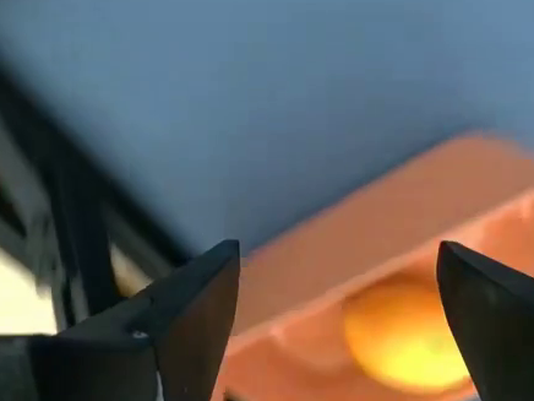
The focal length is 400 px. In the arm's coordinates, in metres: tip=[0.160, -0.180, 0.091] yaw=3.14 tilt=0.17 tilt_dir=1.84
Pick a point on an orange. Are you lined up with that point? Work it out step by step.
Orange: pixel (404, 351)
Spot straight below the gripper: (300, 119)
Gap right in the picture ≈ 0.048 m
Gap up in the picture ≈ -0.096 m
Picture right, in the arm's axes = (cos(yaw), sin(yaw)) = (cos(3.14), sin(3.14)) = (-1.000, 0.002)
Picture up, in the arm's axes = (-sin(yaw), cos(yaw)) = (-0.002, -1.000)
Move = gap right · picture right + gap up · picture up = 0.048 · (-1.000, 0.002) + (-0.096) · (-0.002, -1.000) = (-0.048, 0.096) m
New position = tip + move = (0.160, -0.180) + (-0.048, 0.096) = (0.112, -0.084) m
Distance to move = √((-0.048)² + 0.096²) = 0.107 m
Lined up (within 0.02 m)? 0.107 ≥ 0.02, so no
